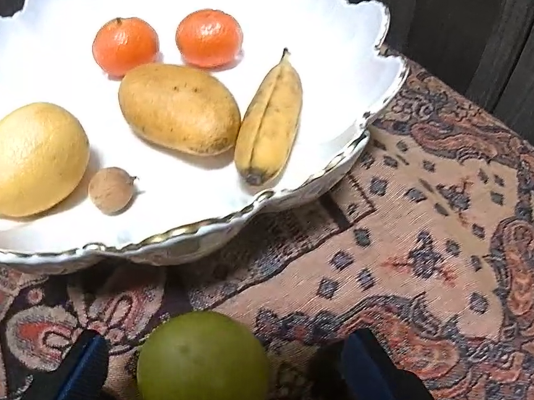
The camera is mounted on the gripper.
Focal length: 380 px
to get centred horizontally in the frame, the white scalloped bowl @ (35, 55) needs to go right.
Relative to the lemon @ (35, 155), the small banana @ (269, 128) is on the right in the image.
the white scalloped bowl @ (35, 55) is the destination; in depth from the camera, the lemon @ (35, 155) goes farther
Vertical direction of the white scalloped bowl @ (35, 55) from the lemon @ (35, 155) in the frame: up
